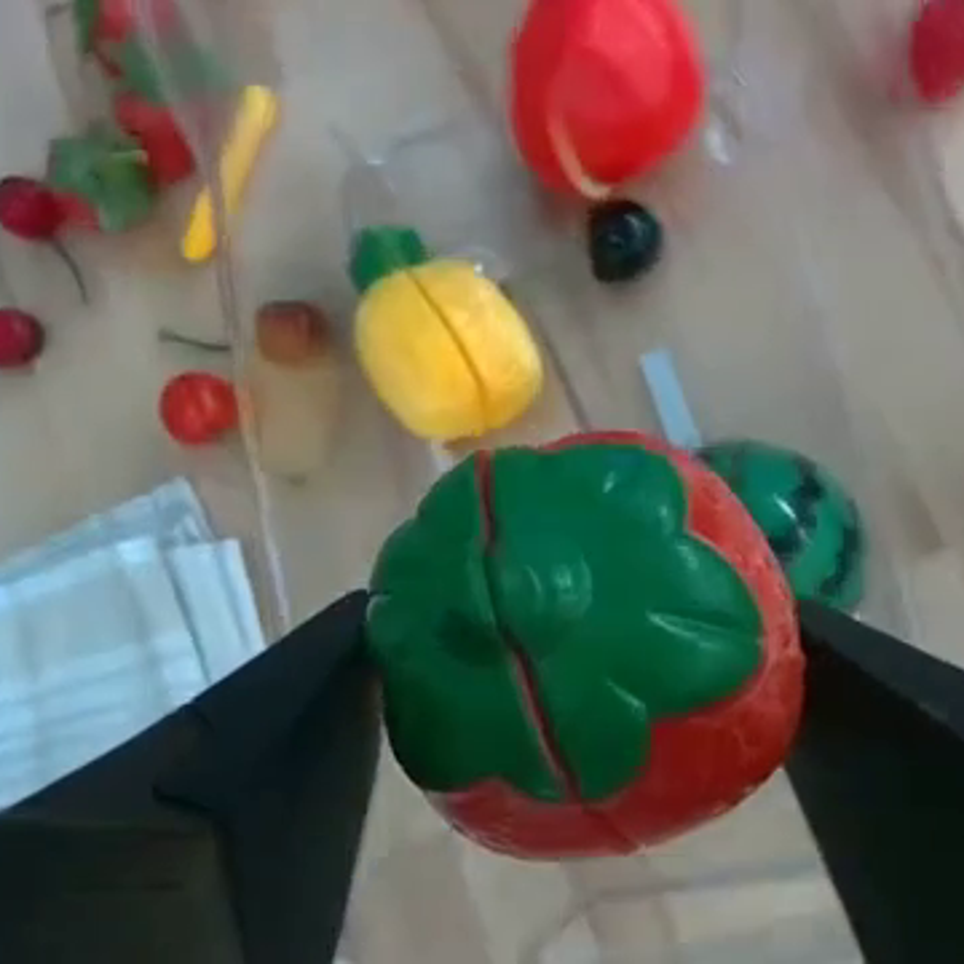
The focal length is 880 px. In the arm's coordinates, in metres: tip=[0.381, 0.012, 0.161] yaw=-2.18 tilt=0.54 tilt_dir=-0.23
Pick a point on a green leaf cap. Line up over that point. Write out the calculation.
Green leaf cap: pixel (585, 644)
Where the gripper would land: (596, 628)
Offset right in the image ≈ 0.003 m
Offset up in the image ≈ -0.001 m
Image right, in the arm's axes = (cos(yaw), sin(yaw)) = (cos(-2.18), sin(-2.18)) = (-0.572, -0.820)
Image up, in the arm's axes = (-sin(yaw), cos(yaw)) = (0.820, -0.572)
Move = offset right × image right + offset up × image up = 0.003 × (-0.572, -0.820) + (-0.001) × (0.820, -0.572) = (-0.003, -0.002) m
Goal = tip + move = (0.381, 0.012) + (-0.003, -0.002) = (0.378, 0.010) m
Length of the move = √((-0.003)² + (-0.002)²) = 0.004 m
Lined up before the move (within 0.02 m)? 0.004 < 0.02, so yes
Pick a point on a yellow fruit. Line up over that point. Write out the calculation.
Yellow fruit: pixel (445, 349)
Where the gripper would land: (596, 628)
Offset right in the image ≈ -0.055 m
Offset up in the image ≈ 0.072 m
Image right, in the arm's axes = (cos(yaw), sin(yaw)) = (cos(-2.18), sin(-2.18)) = (-0.572, -0.820)
Image up, in the arm's axes = (-sin(yaw), cos(yaw)) = (0.820, -0.572)
Move = offset right × image right + offset up × image up = -0.055 × (-0.572, -0.820) + 0.072 × (0.820, -0.572) = (0.090, 0.004) m
Goal = tip + move = (0.381, 0.012) + (0.090, 0.004) = (0.471, 0.016) m
Length of the move = √(0.090² + 0.004²) = 0.090 m
Lined up before the move (within 0.02 m)? 0.090 ≥ 0.02, so no
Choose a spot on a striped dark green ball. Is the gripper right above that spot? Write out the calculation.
Striped dark green ball: pixel (807, 526)
Where the gripper would land: (596, 628)
Offset right in the image ≈ 0.039 m
Offset up in the image ≈ 0.022 m
Image right, in the arm's axes = (cos(yaw), sin(yaw)) = (cos(-2.18), sin(-2.18)) = (-0.572, -0.820)
Image up, in the arm's axes = (-sin(yaw), cos(yaw)) = (0.820, -0.572)
Move = offset right × image right + offset up × image up = 0.039 × (-0.572, -0.820) + 0.022 × (0.820, -0.572) = (-0.004, -0.045) m
Goal = tip + move = (0.381, 0.012) + (-0.004, -0.045) = (0.377, -0.033) m
Length of the move = √((-0.004)² + (-0.045)²) = 0.045 m
Lined up (within 0.02 m)? 0.045 ≥ 0.02, so no
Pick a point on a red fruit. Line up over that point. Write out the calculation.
Red fruit: pixel (603, 87)
Where the gripper would land: (596, 628)
Offset right in the image ≈ -0.011 m
Offset up in the image ≈ 0.143 m
Image right, in the arm's axes = (cos(yaw), sin(yaw)) = (cos(-2.18), sin(-2.18)) = (-0.572, -0.820)
Image up, in the arm's axes = (-sin(yaw), cos(yaw)) = (0.820, -0.572)
Move = offset right × image right + offset up × image up = -0.011 × (-0.572, -0.820) + 0.143 × (0.820, -0.572) = (0.124, -0.073) m
Goal = tip + move = (0.381, 0.012) + (0.124, -0.073) = (0.505, -0.061) m
Length of the move = √(0.124² + (-0.073)²) = 0.144 m
Lined up before the move (within 0.02 m)? 0.144 ≥ 0.02, so no
